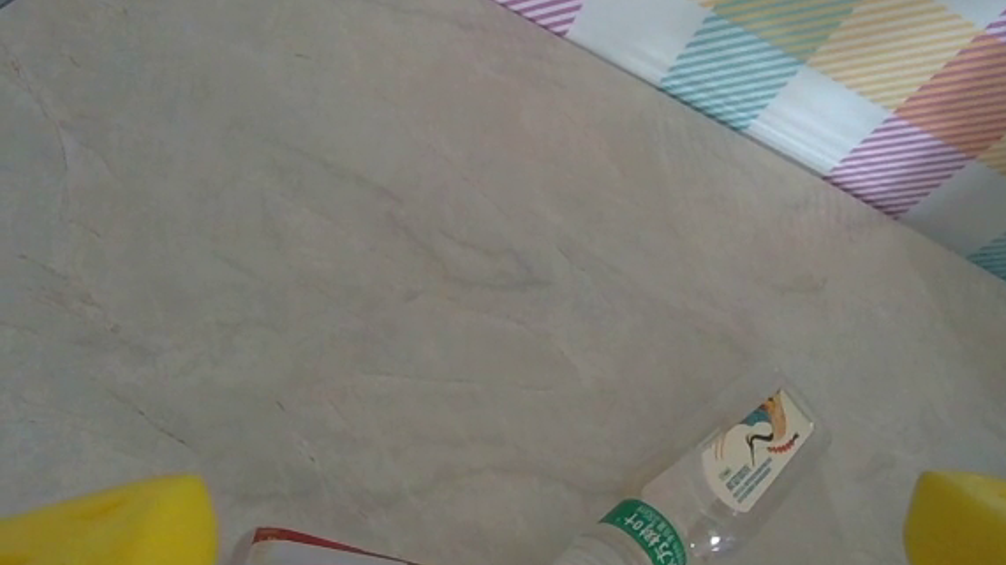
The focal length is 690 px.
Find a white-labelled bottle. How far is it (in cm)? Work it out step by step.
Location: (695, 509)
Opposite edges: (653, 472), (730, 549)
Span in pixels = sqrt((730 - 653)^2 + (549 - 472)^2) = 109 px
Real span: about 4.8 cm
Depth = focal length * real span / span in pixels = 690 * 4.8 / 109 = 30.4 cm
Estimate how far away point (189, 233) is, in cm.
33.2
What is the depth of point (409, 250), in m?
0.381
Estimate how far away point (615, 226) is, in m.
0.460
